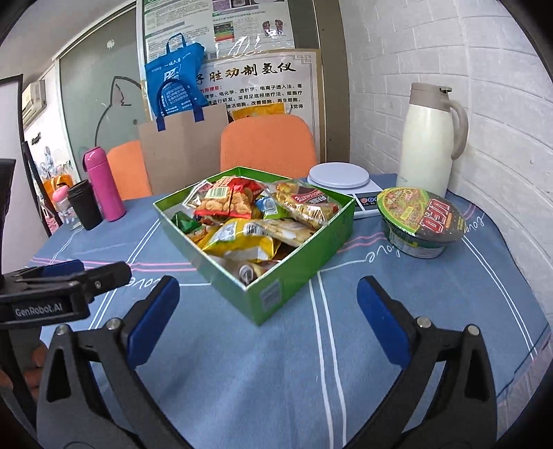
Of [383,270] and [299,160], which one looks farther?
[299,160]

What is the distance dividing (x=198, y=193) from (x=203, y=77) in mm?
899

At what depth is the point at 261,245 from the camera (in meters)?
0.250

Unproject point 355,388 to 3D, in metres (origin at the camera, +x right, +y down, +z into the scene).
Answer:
(0.081, 0.155, 0.133)

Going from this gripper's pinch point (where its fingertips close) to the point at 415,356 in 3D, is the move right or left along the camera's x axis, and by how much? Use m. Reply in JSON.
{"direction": "right", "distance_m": 0.049}

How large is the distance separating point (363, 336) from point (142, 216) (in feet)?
1.684

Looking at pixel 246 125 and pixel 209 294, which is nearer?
pixel 209 294

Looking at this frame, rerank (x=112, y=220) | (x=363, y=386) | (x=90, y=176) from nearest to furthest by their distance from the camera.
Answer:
(x=363, y=386) → (x=90, y=176) → (x=112, y=220)

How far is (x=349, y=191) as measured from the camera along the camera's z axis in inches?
15.93

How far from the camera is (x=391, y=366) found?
141mm

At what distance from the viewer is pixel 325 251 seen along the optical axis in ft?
0.852

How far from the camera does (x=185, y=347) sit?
0.622ft

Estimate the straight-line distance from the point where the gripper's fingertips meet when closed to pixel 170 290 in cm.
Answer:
6.0

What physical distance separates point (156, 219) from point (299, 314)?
1.257 ft

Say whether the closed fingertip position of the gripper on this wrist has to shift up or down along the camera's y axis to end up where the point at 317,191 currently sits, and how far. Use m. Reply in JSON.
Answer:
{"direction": "up", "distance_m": 0.073}

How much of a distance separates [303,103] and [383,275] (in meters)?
0.975

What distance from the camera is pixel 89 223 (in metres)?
0.428

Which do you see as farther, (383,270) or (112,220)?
(112,220)

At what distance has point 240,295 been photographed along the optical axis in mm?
189

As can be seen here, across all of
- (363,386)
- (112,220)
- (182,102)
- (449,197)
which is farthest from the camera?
(182,102)

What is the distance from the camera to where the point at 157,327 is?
0.251 ft

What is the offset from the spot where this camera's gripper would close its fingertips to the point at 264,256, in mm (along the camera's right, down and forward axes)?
(-3, 10, 120)

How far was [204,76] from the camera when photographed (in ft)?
2.881

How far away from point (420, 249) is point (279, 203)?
21.3 centimetres

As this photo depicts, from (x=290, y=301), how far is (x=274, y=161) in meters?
0.601

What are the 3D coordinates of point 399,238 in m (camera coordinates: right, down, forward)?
(0.190, 0.029, 0.262)

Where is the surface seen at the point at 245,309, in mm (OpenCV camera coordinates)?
(-22, 96, 205)
